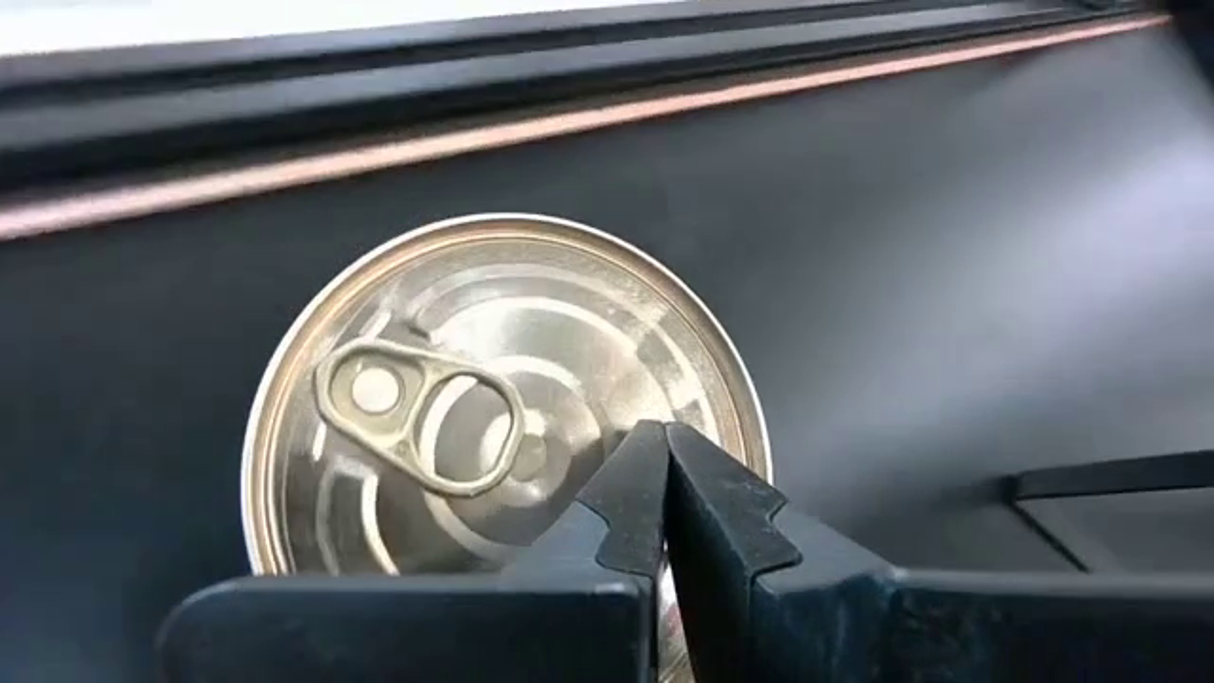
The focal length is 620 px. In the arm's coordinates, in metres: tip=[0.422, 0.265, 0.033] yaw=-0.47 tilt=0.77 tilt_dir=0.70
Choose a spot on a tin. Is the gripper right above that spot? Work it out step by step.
Tin: pixel (503, 418)
Going straight down, the gripper lands at: (593, 482)
Offset right in the picture ≈ -0.027 m
Offset up in the picture ≈ 0.007 m
Picture right, in the arm's axes = (cos(yaw), sin(yaw)) = (cos(-0.47), sin(-0.47)) = (0.892, -0.453)
Picture up, in the arm's axes = (-sin(yaw), cos(yaw)) = (0.453, 0.892)
Move = offset right × picture right + offset up × picture up = -0.027 × (0.892, -0.453) + 0.007 × (0.453, 0.892) = (-0.021, 0.018) m
Goal = tip + move = (0.422, 0.265) + (-0.021, 0.018) = (0.401, 0.283) m
Length of the move = √((-0.021)² + 0.018²) = 0.028 m
Lined up (within 0.02 m)? 0.028 ≥ 0.02, so no
